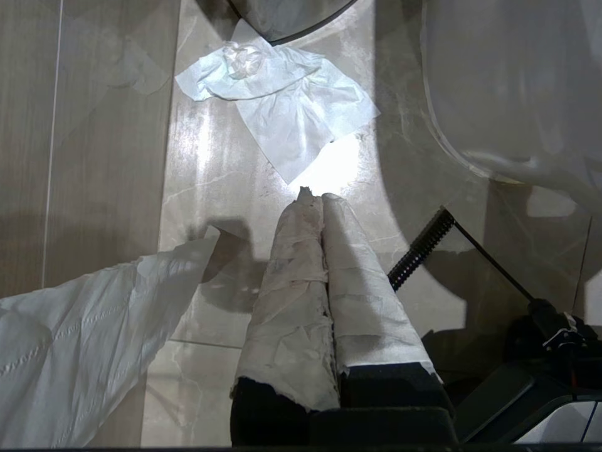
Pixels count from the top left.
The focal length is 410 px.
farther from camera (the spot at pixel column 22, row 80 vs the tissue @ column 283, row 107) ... The tissue @ column 283, row 107.
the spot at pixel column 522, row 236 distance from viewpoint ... 24 inches.
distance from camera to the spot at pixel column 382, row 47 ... 23 inches.
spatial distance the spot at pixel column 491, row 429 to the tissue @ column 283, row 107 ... 18 inches.
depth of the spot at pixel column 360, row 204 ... 23 inches.
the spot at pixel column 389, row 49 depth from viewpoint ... 23 inches.
